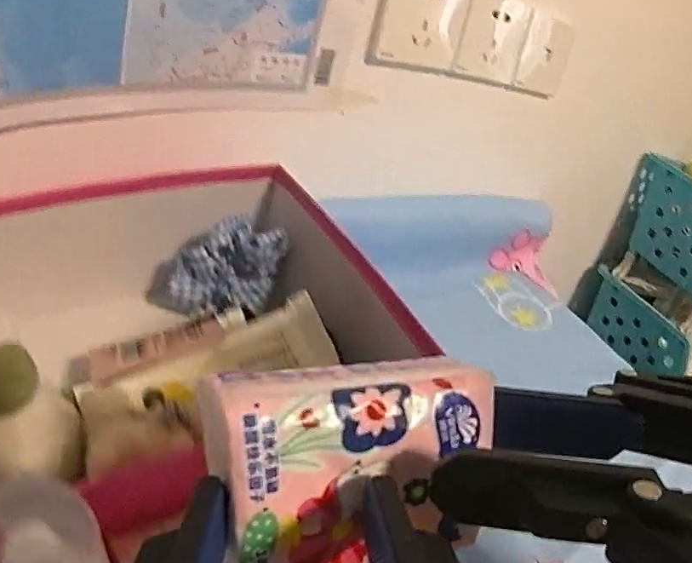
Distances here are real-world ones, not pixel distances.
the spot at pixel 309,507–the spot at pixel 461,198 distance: 448 mm
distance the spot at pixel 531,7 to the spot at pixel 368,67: 184 mm
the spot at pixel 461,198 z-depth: 516 mm
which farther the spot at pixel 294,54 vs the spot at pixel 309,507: The spot at pixel 294,54
